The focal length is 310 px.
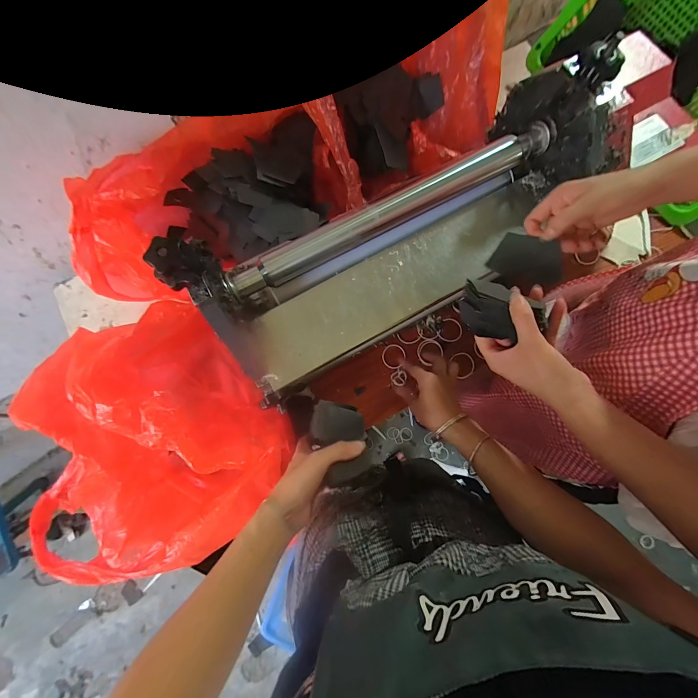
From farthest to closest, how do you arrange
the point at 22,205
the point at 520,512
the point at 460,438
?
the point at 22,205 → the point at 460,438 → the point at 520,512

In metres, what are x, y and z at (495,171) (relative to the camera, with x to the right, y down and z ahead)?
(0.204, -0.246, 0.429)

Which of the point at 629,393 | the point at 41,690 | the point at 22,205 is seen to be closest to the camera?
the point at 629,393

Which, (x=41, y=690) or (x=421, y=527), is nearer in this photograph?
(x=421, y=527)

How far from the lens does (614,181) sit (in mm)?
330

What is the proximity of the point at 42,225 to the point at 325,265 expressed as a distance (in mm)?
567

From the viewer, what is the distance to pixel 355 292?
41.1 cm

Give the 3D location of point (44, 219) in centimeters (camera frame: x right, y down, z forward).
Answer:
(-55.3, -23.6, 56.1)

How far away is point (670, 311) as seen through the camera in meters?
0.273

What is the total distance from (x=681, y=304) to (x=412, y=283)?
25.5 centimetres

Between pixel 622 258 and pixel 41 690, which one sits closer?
pixel 622 258

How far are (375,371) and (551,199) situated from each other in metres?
0.364

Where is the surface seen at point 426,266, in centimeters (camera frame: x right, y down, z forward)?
(10.4, -11.1, 41.8)

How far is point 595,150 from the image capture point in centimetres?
39.3

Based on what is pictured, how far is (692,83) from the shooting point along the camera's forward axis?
0.637 metres

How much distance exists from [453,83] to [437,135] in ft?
0.301

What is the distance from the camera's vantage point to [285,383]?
0.395m

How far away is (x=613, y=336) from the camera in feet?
1.079

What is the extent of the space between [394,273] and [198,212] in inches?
17.05

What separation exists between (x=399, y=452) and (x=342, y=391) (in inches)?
32.50

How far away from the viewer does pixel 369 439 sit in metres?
1.296

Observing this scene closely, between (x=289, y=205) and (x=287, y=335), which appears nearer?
(x=287, y=335)

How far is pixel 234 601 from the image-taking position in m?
0.270
